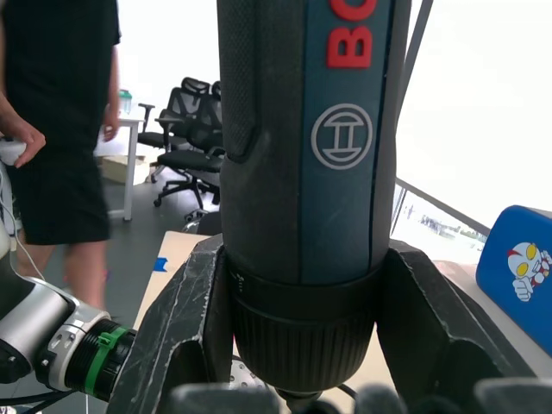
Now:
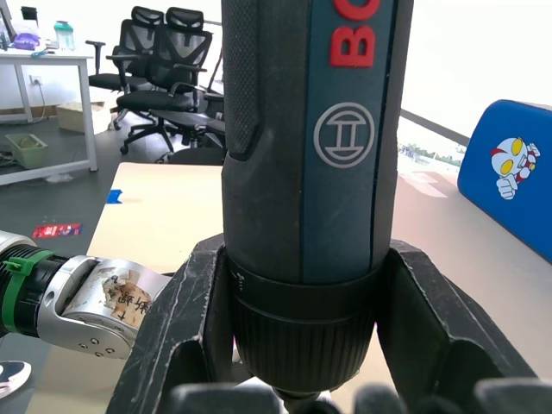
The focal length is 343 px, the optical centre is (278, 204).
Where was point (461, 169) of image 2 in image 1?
[480, 264]
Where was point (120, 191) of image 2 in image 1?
[165, 260]
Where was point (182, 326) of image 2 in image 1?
on the gripper
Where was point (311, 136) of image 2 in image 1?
moved
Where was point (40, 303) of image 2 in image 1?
[117, 370]
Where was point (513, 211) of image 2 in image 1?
[529, 314]
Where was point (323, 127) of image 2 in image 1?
moved
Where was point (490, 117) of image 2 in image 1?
[506, 220]
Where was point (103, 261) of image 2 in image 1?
hidden
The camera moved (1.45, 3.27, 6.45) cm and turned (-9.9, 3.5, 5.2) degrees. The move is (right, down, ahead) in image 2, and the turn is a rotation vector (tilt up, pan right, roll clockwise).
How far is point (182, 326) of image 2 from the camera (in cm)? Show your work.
In image 1: it moves with the camera, so can't triangulate
Estimated depth ≈ 5.9 cm
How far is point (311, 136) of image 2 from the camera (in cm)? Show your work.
In image 1: it moved, so can't triangulate
Estimated depth ≈ 6.0 cm
